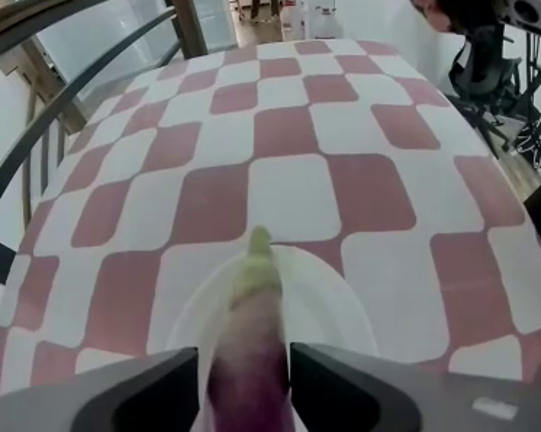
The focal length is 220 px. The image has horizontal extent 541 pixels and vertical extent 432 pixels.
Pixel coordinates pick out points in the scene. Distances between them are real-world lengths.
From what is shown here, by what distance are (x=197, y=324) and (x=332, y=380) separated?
0.326 ft

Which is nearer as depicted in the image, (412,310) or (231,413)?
(231,413)

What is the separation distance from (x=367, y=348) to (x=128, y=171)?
0.288m

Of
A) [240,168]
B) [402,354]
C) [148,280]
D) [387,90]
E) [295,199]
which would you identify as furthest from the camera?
[387,90]

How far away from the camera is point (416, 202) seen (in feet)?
0.587

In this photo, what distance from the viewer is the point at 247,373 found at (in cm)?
8.4

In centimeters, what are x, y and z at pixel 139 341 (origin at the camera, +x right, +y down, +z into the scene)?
(-9.3, 9.0, 12.5)

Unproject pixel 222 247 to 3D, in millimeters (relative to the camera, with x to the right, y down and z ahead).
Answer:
(-37, 24, 165)

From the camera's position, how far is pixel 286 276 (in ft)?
0.483

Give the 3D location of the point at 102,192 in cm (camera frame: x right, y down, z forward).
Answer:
(-19.5, -3.4, 21.4)

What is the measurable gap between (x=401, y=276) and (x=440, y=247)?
0.154 feet

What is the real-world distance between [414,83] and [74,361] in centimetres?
53.5

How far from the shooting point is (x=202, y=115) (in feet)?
0.897

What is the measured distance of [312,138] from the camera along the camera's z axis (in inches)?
9.02

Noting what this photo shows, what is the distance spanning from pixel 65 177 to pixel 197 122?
0.699 feet

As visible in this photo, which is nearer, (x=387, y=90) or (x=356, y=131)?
(x=356, y=131)

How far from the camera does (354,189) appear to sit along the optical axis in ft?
0.621

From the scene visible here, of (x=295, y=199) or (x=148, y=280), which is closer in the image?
(x=148, y=280)

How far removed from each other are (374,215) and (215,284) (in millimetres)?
136

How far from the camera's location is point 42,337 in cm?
12.0

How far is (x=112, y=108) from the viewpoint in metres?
0.341

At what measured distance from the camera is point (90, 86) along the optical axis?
9.188 feet

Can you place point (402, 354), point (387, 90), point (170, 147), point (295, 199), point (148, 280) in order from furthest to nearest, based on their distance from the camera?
point (387, 90) → point (170, 147) → point (295, 199) → point (148, 280) → point (402, 354)
